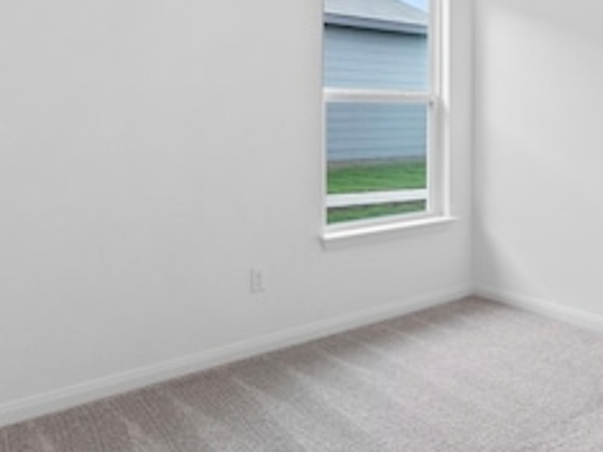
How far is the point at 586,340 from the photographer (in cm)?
349

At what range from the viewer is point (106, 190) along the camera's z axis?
10.2 ft

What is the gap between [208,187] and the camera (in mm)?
3353

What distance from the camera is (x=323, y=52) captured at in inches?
142

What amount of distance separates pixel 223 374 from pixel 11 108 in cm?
144

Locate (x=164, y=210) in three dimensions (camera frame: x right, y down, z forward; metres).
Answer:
(-0.57, -0.09, 3.26)

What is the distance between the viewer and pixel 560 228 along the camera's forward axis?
149 inches

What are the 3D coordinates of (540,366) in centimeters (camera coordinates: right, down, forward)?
(113, 64, 321)

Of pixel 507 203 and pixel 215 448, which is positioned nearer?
pixel 215 448

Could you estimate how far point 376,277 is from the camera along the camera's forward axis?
396 centimetres

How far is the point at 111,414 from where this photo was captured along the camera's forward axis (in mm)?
3046

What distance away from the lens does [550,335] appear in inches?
142

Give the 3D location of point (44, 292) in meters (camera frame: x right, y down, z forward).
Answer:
(-0.97, 0.23, 3.05)

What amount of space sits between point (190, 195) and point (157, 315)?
0.54 m

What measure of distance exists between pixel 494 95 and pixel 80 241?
243 centimetres

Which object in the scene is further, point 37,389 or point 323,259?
point 323,259

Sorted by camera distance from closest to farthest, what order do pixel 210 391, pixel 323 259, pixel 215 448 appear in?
1. pixel 215 448
2. pixel 210 391
3. pixel 323 259

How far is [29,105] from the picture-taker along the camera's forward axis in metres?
2.90

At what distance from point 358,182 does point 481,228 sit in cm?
88

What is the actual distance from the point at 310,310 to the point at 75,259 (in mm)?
1201

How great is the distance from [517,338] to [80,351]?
6.72ft

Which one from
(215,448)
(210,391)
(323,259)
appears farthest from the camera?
(323,259)
